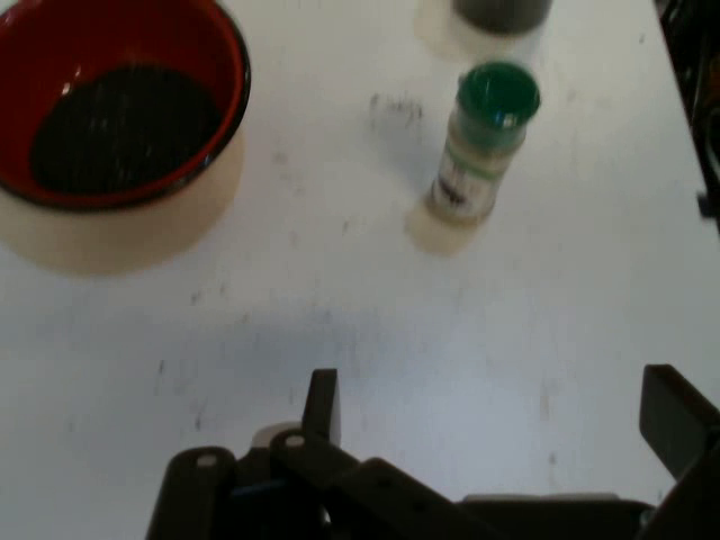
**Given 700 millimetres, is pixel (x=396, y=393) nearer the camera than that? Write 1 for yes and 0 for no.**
1

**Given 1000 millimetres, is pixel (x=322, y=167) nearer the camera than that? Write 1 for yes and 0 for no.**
1

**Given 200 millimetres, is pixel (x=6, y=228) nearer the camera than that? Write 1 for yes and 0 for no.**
0

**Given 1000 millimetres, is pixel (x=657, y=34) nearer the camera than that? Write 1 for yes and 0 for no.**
1

